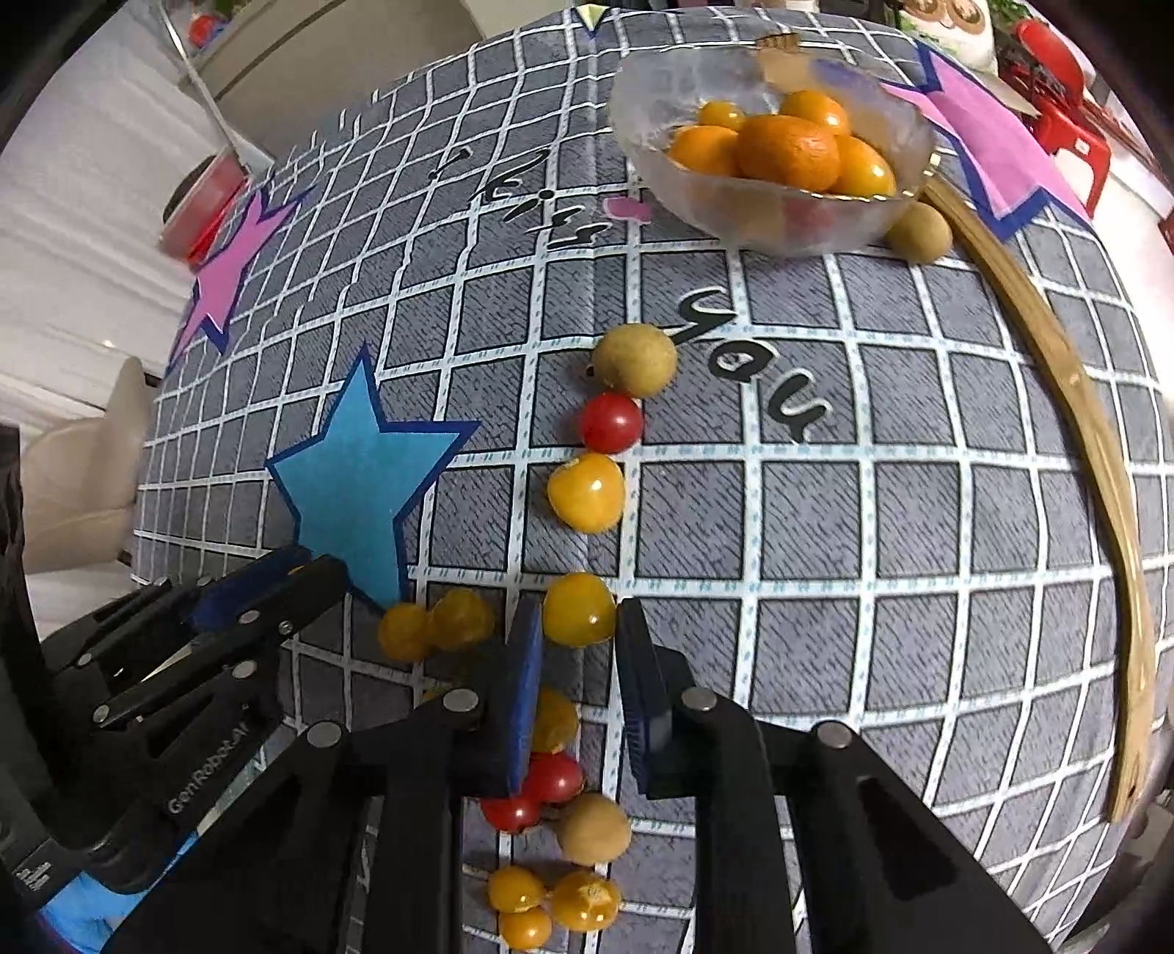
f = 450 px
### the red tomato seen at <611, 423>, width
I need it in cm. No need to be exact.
2 cm

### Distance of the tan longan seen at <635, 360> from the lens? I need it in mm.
129 mm

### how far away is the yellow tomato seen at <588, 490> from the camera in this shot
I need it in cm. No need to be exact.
13 cm

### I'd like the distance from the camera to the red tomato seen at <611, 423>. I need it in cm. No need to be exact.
13 cm

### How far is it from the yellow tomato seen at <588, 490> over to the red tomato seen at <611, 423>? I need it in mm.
22 mm

